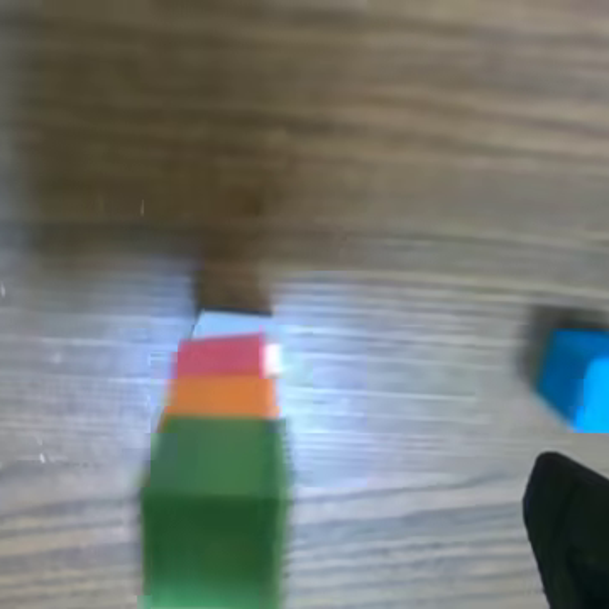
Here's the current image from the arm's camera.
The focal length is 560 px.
Input: Would the lens need a longer focus distance for the green cube at <215, 491> than for the blue cube at <606, 378>?
A) no
B) yes
Output: A) no
Input: Suppose the green cube at <215, 491> stays put and the blue cube at <606, 378> gets nudged toward it. Seen from the camera, does the blue cube at <606, 378> slide right or left?
A) left
B) right
Output: A) left
Input: To push the blue cube at <606, 378> toward the green cube at <215, 491>, which side of the blue cube at <606, 378> does my hand go on, right or left, from the camera's view?
A) right
B) left
Output: A) right
Input: Would it be a mistake to say the green cube at <215, 491> is farther from the camera than the blue cube at <606, 378>?
A) yes
B) no
Output: A) yes
